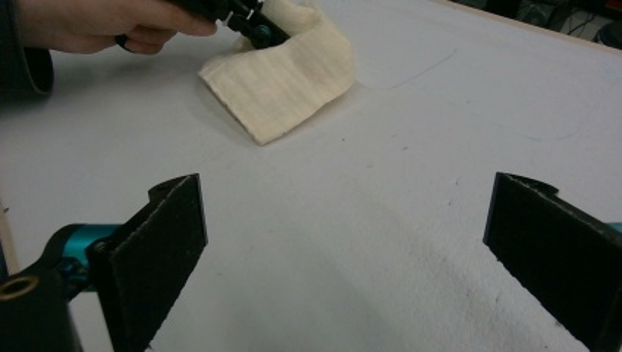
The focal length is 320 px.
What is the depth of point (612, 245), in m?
0.061
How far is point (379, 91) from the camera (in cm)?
27.6
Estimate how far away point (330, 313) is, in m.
0.145
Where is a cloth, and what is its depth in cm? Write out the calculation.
Location: (289, 69)
Edge pixels: (231, 112), (331, 23)
Span in pixels = √((331 - 231)² + (112 - 23)²) = 134 px
True span ≈ 11.1 cm
Distance from the camera = focal length × true span / span in pixels = 320 × 11.1 / 134 = 26.5 cm
